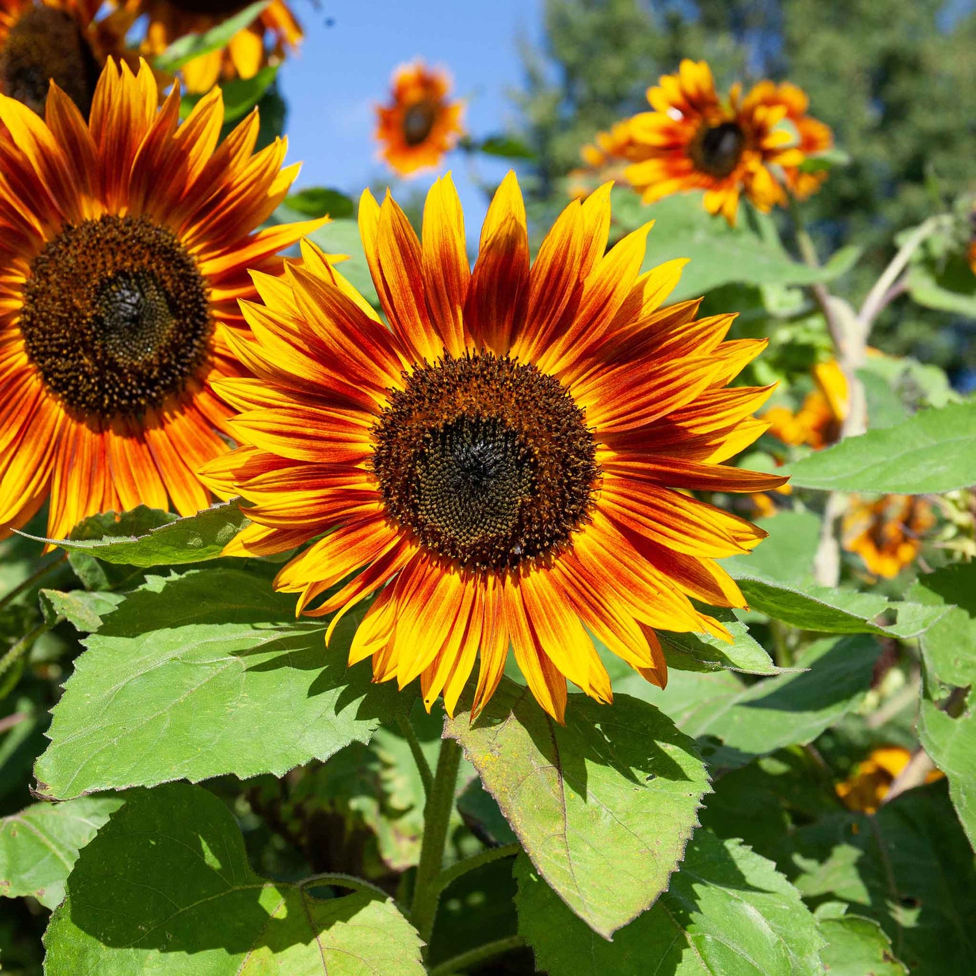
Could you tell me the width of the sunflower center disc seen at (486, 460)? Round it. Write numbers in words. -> Six centimetres.
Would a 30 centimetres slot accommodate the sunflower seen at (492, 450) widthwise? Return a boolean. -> True
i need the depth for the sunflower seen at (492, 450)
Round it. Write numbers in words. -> Forty-three centimetres.
